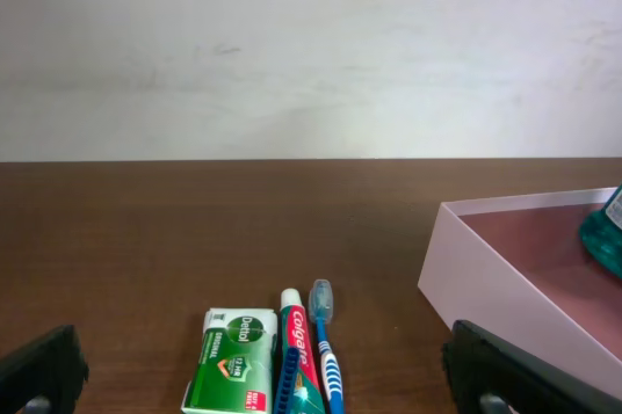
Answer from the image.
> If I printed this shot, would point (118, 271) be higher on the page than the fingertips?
Yes.
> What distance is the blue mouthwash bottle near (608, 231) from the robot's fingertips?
Around 36.4cm to the blue mouthwash bottle near (608, 231).
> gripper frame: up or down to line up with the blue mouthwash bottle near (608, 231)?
It's down.
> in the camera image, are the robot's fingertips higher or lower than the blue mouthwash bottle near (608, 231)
In the camera image, the robot's fingertips appear lower than the blue mouthwash bottle near (608, 231).
